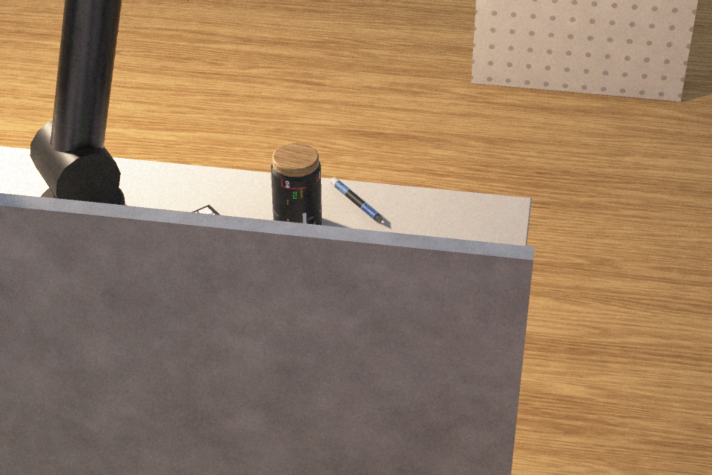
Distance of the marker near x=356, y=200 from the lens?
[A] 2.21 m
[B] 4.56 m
[A]
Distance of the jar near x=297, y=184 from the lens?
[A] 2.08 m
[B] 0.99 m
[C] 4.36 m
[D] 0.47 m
[A]
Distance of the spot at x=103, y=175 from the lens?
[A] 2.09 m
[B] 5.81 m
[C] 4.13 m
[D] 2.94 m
[A]
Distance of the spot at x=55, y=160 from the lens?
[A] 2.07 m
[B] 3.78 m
[A]
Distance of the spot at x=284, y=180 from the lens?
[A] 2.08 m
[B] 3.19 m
[A]
